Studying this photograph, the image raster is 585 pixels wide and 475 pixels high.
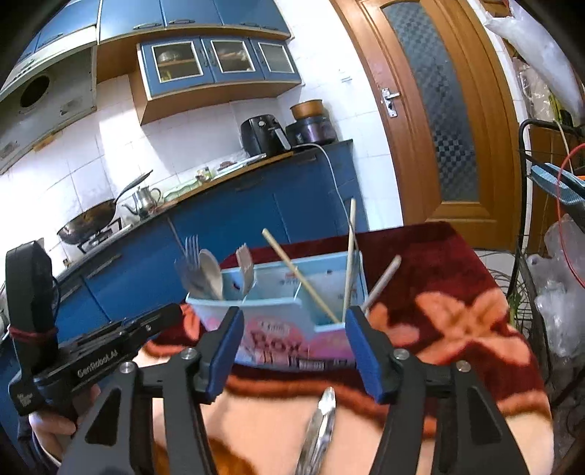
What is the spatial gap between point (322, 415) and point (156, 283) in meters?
0.721

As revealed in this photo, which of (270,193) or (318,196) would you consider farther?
(318,196)

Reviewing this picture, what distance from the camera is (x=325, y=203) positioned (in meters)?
1.258

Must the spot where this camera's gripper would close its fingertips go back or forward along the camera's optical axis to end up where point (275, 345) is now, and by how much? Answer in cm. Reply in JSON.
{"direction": "forward", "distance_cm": 8.2}

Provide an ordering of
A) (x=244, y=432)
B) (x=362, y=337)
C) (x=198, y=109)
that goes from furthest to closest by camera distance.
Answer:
1. (x=198, y=109)
2. (x=244, y=432)
3. (x=362, y=337)

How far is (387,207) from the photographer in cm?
146.5

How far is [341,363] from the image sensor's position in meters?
0.207

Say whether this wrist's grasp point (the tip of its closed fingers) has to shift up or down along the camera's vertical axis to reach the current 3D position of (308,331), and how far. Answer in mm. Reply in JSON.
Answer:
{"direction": "down", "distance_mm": 32}

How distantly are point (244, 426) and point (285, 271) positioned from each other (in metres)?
0.175

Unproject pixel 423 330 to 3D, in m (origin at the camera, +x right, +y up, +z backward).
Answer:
(0.154, -0.090, -0.220)

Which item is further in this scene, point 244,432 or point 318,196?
point 318,196

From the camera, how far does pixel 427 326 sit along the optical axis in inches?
8.66

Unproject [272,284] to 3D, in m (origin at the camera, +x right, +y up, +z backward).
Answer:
(-0.023, -0.035, -0.253)

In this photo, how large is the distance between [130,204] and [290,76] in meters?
1.317

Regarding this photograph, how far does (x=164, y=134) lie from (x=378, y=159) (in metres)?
1.349

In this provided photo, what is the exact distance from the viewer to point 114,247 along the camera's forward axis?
1.834 feet

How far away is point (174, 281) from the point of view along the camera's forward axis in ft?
2.379

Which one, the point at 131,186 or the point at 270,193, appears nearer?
the point at 131,186

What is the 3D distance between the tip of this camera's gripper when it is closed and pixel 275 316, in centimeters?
6.4

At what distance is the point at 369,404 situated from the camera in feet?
0.531

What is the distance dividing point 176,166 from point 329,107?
108.7 cm

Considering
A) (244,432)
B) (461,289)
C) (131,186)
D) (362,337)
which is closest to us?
(362,337)

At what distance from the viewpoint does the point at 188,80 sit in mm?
774

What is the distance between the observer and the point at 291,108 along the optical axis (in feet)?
4.163

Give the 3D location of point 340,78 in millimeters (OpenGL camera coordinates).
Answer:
(314, 1161, -1127)

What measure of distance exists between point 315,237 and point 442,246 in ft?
2.983

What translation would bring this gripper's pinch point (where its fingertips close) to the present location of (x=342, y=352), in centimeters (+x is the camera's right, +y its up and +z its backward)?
(4.6, -5.8, -6.9)
